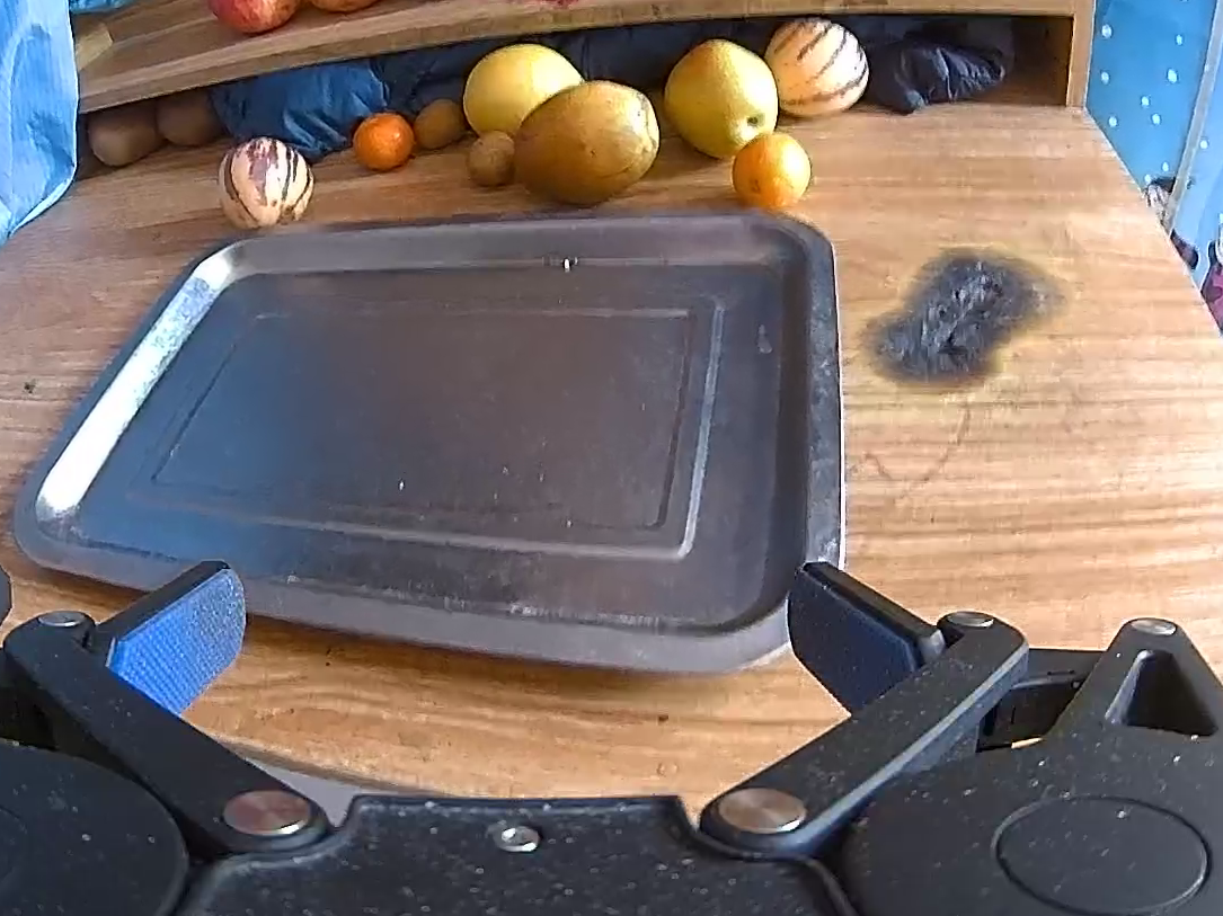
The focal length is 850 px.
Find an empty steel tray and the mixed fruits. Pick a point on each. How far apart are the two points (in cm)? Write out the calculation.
Empty steel tray: pixel (817, 379), depth ≈ 25.8 cm
Mixed fruits: pixel (585, 140), depth ≈ 35.1 cm
Offset in the image plane ≈ 12.0 cm
Depth offset = 35.1 − 25.8 = 9.3 cm
Total distance = √(offset in the image plane² + depth offset²) = √(12.0² + 9.3²) = 15.2 cm
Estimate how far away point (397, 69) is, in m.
0.46
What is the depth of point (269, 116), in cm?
47.9
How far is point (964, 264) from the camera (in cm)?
30.1
